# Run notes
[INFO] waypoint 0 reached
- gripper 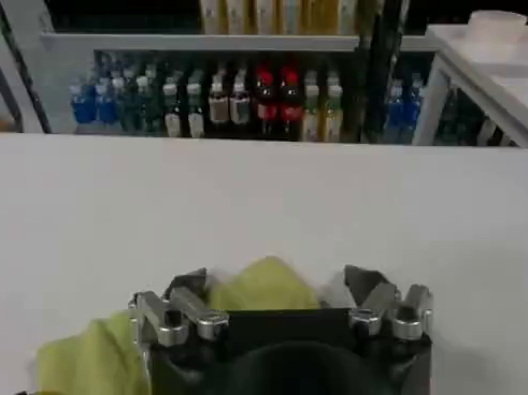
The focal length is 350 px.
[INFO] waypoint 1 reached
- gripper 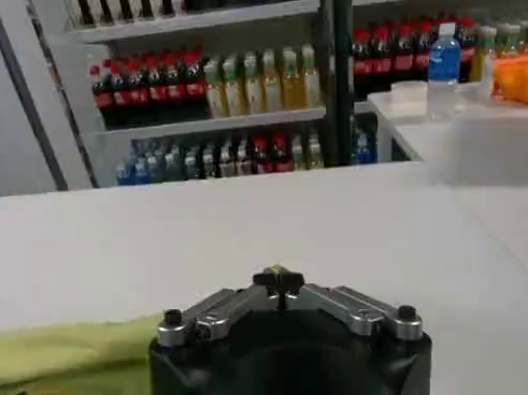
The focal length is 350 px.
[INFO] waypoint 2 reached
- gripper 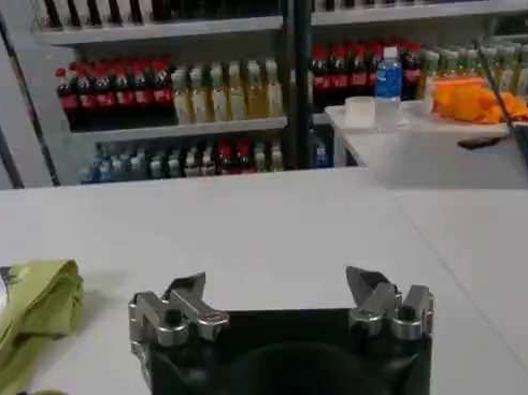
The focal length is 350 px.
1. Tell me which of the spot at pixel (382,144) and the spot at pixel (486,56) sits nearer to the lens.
the spot at pixel (382,144)
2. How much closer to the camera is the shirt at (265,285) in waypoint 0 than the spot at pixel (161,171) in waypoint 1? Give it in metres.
1.185m
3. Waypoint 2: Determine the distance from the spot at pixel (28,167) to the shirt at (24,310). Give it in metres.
approximately 2.087m
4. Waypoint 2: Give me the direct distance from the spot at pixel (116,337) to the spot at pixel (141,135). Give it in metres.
approximately 1.099m
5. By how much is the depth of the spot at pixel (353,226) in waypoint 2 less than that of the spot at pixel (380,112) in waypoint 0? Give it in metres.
0.452m
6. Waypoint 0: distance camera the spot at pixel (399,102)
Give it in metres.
approximately 1.019m
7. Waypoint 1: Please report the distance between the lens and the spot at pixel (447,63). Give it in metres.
approximately 0.753m
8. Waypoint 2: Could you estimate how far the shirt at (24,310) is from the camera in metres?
approximately 0.323m
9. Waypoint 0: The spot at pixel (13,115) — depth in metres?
approximately 1.784m
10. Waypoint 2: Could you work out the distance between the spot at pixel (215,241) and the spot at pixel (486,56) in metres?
approximately 1.461m
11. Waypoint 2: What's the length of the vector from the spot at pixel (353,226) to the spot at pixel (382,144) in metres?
approximately 0.391m
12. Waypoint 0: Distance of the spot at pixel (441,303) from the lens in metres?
approximately 0.206m
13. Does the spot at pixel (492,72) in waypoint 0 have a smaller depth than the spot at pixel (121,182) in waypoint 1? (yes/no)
yes
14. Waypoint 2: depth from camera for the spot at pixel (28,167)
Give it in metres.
approximately 2.043m
